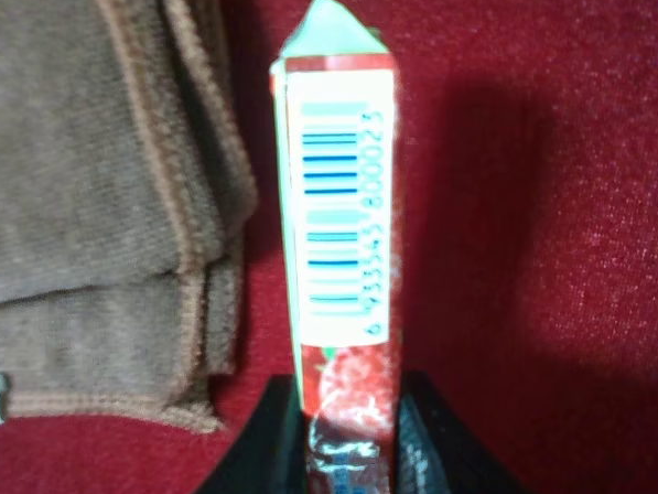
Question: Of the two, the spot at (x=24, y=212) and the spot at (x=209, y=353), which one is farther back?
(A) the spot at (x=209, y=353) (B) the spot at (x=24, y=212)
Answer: A

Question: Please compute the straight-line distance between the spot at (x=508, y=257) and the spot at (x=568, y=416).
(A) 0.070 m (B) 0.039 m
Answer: B

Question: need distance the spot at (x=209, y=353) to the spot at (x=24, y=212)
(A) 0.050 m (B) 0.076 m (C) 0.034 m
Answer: A

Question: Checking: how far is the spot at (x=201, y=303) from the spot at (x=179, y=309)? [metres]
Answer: 0.005 m

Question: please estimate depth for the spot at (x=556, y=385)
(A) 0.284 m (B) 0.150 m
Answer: B

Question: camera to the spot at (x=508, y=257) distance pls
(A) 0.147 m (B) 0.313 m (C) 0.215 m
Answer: A

